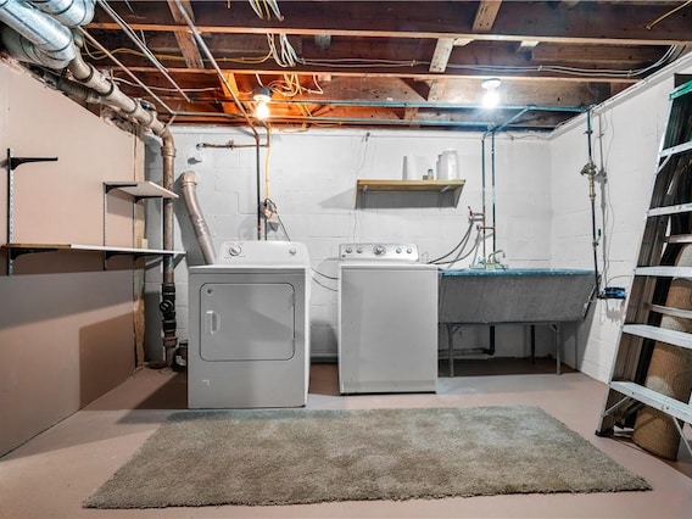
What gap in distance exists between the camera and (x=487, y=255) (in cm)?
372

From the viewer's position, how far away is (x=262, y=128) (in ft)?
11.9

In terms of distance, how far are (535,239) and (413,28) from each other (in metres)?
2.48

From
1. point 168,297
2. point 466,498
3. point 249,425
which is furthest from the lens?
point 168,297

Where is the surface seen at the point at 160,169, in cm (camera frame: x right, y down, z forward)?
(-175, -84, 359)

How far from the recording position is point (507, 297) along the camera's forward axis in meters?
2.98

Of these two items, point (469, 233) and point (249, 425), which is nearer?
point (249, 425)

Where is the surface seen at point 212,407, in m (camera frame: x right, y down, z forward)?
(-0.87, 0.97, 2.48)

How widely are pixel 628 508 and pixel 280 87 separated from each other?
335cm

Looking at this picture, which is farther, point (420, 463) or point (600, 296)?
point (600, 296)

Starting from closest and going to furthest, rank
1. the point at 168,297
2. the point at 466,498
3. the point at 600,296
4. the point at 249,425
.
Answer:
1. the point at 466,498
2. the point at 249,425
3. the point at 600,296
4. the point at 168,297

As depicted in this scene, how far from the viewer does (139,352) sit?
10.9ft

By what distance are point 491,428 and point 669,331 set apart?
1014 mm

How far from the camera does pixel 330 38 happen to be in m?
2.58

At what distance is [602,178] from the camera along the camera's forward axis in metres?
3.00

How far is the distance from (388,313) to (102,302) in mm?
2087

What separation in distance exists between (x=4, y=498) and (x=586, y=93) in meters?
4.47

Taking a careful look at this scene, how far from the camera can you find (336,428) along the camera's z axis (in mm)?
2189

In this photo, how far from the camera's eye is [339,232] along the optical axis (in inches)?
144

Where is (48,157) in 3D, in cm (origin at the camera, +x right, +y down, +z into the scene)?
(-161, -55, 207)

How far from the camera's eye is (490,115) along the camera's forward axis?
3.50 m

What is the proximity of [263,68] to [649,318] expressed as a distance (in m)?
2.79

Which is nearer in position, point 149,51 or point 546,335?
point 149,51
